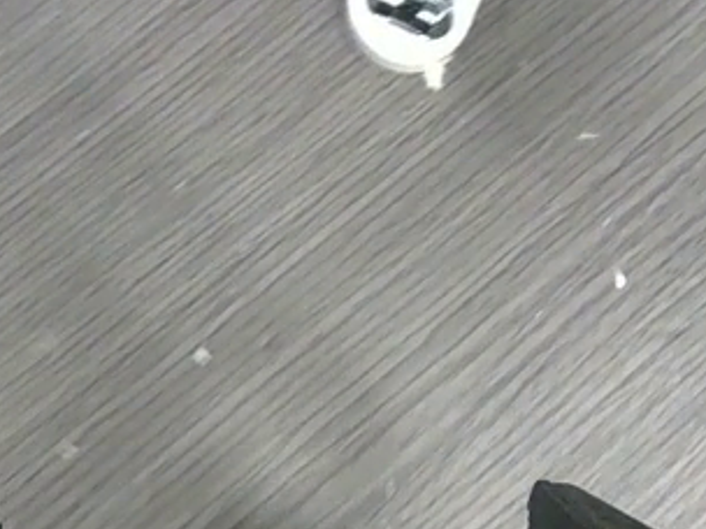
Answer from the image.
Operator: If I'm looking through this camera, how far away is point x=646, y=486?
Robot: approx. 22.6 cm
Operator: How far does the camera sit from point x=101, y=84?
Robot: approx. 21.7 cm
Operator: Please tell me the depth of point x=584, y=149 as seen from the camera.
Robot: approx. 23.4 cm
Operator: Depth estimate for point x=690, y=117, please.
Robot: approx. 24.0 cm
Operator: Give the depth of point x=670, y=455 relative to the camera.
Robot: approx. 22.8 cm
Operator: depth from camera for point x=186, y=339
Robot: approx. 21.3 cm
